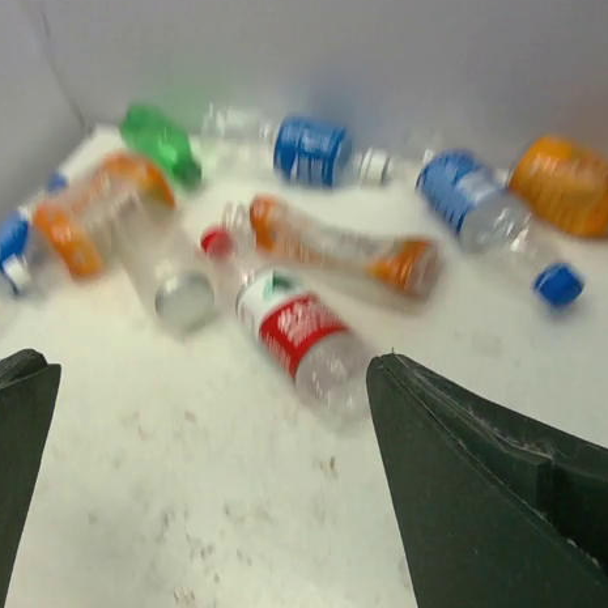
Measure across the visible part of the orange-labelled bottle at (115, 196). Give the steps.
Real size ≈ 15.0 cm
Edges: (55, 251), (152, 164)
Size in the image = sqrt((152 - 55)^2 + (251 - 164)^2) = 130 px
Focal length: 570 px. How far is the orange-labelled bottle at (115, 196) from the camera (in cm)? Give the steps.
Distance = focal length * real size / size in the image = 570 * 15.0 / 130 = 65.8 cm
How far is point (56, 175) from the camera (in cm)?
82.2
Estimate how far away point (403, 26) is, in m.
0.49
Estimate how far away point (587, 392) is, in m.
0.42
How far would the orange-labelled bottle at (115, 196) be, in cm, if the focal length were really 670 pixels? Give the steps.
Distance = focal length * real size / size in the image = 670 * 15.0 / 130 = 77.3 cm
